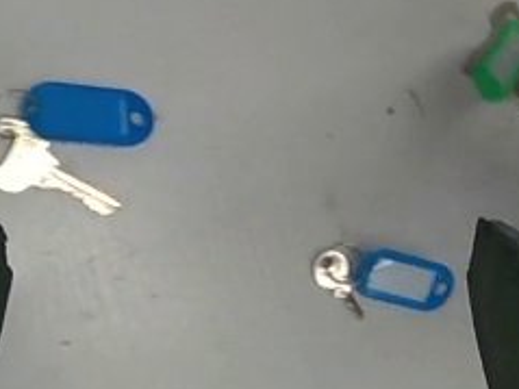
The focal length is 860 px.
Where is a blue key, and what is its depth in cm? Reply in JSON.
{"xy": [396, 277], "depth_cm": 35.7}
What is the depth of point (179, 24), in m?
0.33
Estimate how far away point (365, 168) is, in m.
0.36
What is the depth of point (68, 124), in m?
0.30
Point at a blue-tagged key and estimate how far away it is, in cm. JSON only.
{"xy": [87, 114], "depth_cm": 30.4}
